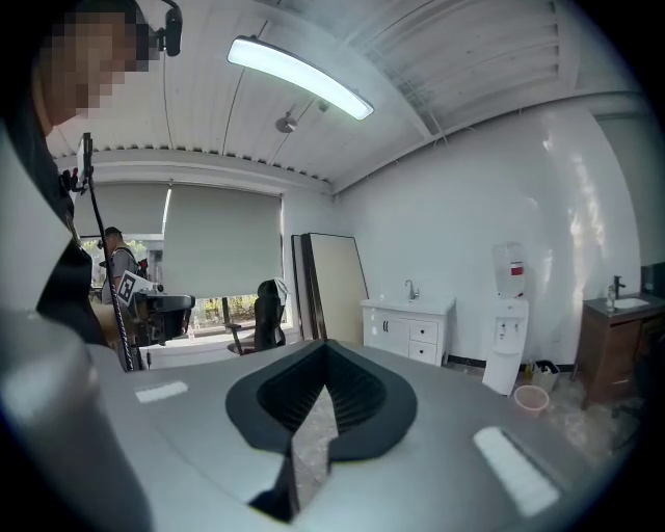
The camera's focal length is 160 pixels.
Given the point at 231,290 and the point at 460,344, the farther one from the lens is the point at 231,290.
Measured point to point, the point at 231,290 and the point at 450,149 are 3.45 m apart.
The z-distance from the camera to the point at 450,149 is 1.40 m.
